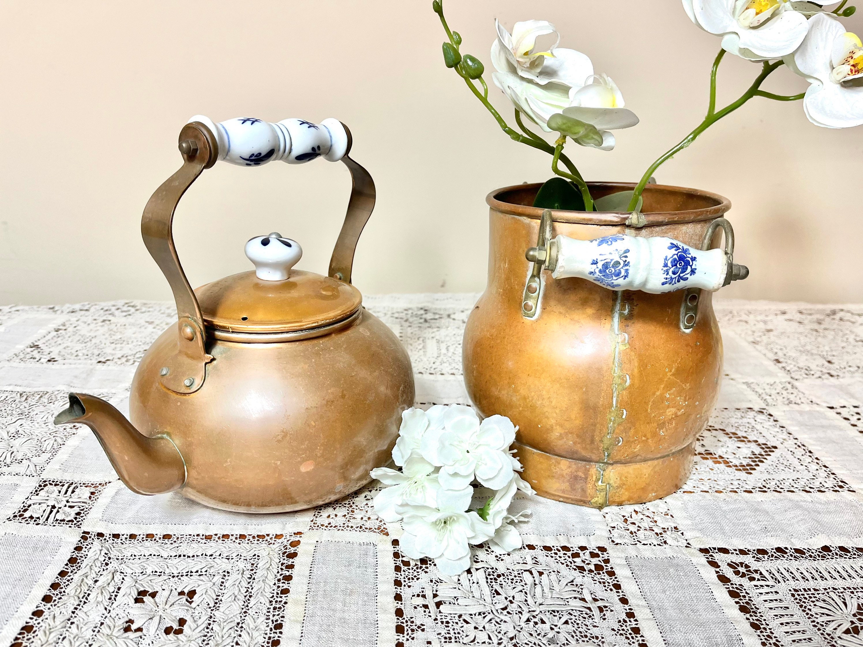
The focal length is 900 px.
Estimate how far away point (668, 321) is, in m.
0.530
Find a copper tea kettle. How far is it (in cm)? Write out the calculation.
Pixel: (258, 354)
Edges: (241, 509), (289, 119)
Size in the image = sqrt((289 - 241)**2 + (509 - 119)**2) = 393 px
Actual size ~ 22.3 cm
Depth = focal length * actual size / size in the image = 900 * 22.3 / 393 = 51.1 cm
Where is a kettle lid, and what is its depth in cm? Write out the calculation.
Pixel: (276, 294)
Edges: (197, 294), (359, 292)
Size in the image = sqrt((359 - 197)**2 + (294 - 292)**2) = 162 px
Actual size ~ 9.6 cm
Depth = focal length * actual size / size in the image = 900 * 9.6 / 162 = 53.3 cm
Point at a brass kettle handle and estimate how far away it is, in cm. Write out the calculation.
Pixel: (249, 154)
Edges: (161, 382), (324, 121)
Size in the image = sqrt((324 - 161)**2 + (382 - 121)**2) = 308 px
Actual size ~ 17.3 cm
Depth = focal length * actual size / size in the image = 900 * 17.3 / 308 = 50.6 cm
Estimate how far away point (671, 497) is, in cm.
57.5
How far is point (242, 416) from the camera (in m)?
0.499
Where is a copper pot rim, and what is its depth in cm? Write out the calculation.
Pixel: (613, 215)
Edges: (486, 203), (729, 208)
Size in the image = sqrt((729 - 486)**2 + (208 - 203)**2) = 243 px
Actual size ~ 13.7 cm
Depth = focal length * actual size / size in the image = 900 * 13.7 / 243 = 50.7 cm
